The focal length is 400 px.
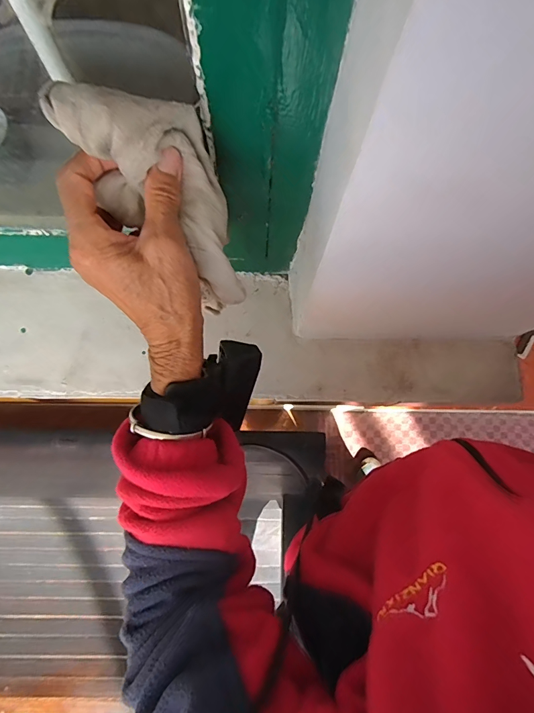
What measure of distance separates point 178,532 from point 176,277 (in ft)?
0.54

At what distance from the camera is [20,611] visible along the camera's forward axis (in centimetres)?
88.2

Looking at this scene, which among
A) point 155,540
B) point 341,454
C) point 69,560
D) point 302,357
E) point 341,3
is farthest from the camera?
point 341,454

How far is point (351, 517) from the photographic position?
32.4 cm

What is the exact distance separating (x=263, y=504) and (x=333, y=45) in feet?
2.79

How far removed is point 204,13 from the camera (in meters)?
0.19

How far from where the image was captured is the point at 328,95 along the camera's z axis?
23.9 centimetres

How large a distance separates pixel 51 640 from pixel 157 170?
3.491 feet

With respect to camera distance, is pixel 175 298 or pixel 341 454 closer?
pixel 175 298

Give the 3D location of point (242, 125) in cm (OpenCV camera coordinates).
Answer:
(-1.6, -15.1, 25.8)

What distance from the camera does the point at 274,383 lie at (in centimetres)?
47.1

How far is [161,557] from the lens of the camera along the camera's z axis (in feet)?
0.87

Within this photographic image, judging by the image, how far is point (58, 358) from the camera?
0.47m

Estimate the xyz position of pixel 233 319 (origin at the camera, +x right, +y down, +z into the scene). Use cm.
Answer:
(-4.1, -4.6, 49.1)

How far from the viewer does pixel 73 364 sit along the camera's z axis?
474 millimetres

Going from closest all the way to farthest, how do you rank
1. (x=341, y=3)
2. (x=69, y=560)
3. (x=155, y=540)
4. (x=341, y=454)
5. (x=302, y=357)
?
(x=341, y=3)
(x=155, y=540)
(x=302, y=357)
(x=69, y=560)
(x=341, y=454)

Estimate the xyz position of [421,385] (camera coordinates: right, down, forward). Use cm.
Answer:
(18.9, 3.5, 48.4)

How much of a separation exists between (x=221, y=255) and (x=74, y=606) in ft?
3.25

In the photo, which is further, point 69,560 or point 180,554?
point 69,560

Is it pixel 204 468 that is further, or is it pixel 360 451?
pixel 360 451

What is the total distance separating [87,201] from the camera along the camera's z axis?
0.23 m

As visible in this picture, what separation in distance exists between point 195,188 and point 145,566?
250mm

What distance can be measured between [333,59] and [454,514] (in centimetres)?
27.3
